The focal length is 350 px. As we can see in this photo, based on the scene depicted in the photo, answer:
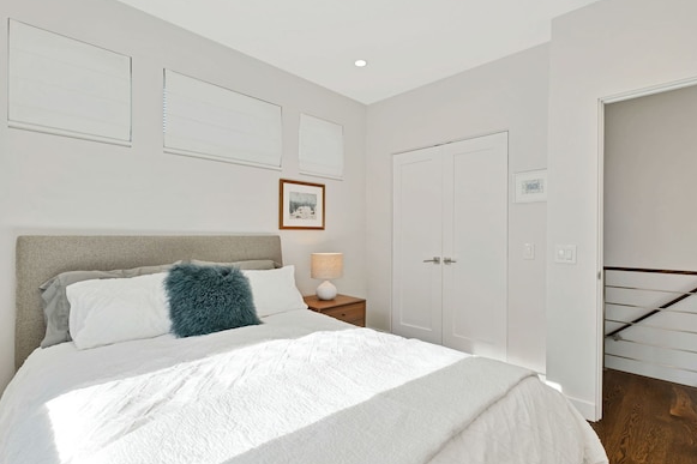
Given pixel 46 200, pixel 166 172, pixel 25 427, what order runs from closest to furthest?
pixel 25 427
pixel 46 200
pixel 166 172

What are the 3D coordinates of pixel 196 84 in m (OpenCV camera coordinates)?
(-1.19, -1.15, 2.77)

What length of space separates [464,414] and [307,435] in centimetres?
50

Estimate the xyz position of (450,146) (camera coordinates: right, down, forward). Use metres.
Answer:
(1.00, -0.83, 3.41)

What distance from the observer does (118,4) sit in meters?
2.40

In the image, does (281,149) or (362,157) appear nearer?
(281,149)

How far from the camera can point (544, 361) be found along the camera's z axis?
2.74m

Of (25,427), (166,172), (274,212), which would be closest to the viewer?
(25,427)

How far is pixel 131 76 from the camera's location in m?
2.45

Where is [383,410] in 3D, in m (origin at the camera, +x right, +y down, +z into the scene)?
(0.11, 0.57, 1.10)

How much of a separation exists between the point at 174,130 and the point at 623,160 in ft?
13.5

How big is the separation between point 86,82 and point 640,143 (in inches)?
181

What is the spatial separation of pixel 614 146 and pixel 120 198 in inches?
173

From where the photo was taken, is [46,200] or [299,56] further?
[299,56]

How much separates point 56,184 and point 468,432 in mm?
2582

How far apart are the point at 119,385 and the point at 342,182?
2943 millimetres

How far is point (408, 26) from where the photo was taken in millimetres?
2609

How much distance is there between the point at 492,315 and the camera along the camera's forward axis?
3.08 meters

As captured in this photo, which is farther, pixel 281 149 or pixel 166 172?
pixel 281 149

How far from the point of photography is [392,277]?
390cm

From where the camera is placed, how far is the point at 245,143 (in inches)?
120

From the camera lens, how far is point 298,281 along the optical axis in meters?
3.45

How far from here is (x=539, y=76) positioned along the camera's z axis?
2.82 metres
